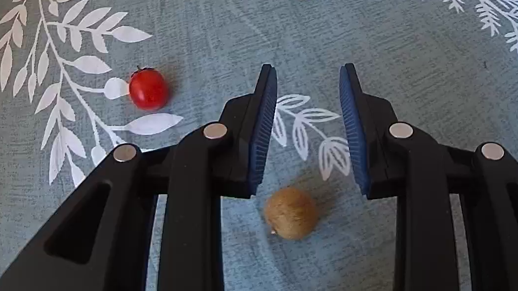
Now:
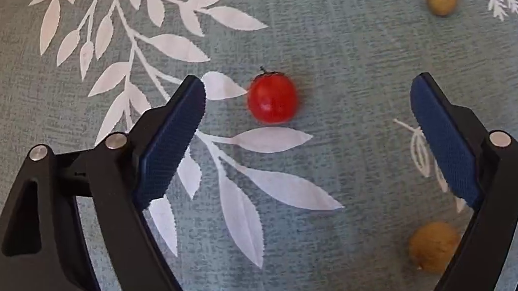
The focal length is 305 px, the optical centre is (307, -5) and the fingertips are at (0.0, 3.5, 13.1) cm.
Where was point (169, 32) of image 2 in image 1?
[85, 54]
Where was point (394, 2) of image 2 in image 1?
out of view
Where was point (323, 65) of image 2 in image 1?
[192, 59]
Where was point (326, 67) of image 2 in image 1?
[195, 60]
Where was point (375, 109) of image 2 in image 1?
[234, 89]
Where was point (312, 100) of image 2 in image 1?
[182, 88]
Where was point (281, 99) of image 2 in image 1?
[152, 89]
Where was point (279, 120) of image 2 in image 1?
[153, 107]
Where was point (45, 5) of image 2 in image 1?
[1, 53]
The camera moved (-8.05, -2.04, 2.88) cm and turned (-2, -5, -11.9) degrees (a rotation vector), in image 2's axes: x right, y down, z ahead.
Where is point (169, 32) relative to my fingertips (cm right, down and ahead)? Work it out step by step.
In image 1: (85, 54)
Lens distortion: too large to triangulate
Depth by eye ~ 18.9 cm
Right of the camera ~ -9.3 cm
Down from the camera ~ 2.5 cm
From the fingertips = (right, down, depth) - fingertips = (-9.3, 2.5, 18.9) - (0.0, 3.5, 13.1) = (-9.3, -1.0, 5.8) cm
Would closing now pinch that exact spot? no
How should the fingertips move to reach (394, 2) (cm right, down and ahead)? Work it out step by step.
In image 1: out of view, so can't triangulate
Depth by eye ~ 22.0 cm
Right of the camera = (x - centre x) * depth / focal length = (394 - 307) * 22.0 / 305 = 6.3 cm
Down from the camera = (y - centre y) * depth / focal length = (2 - (-5)) * 22.0 / 305 = 0.5 cm
From the fingertips = (right, down, depth) - fingertips = (6.3, 0.5, 22.0) - (0.0, 3.5, 13.1) = (6.3, -3.0, 8.9) cm
Would closing now pinch that exact spot? no
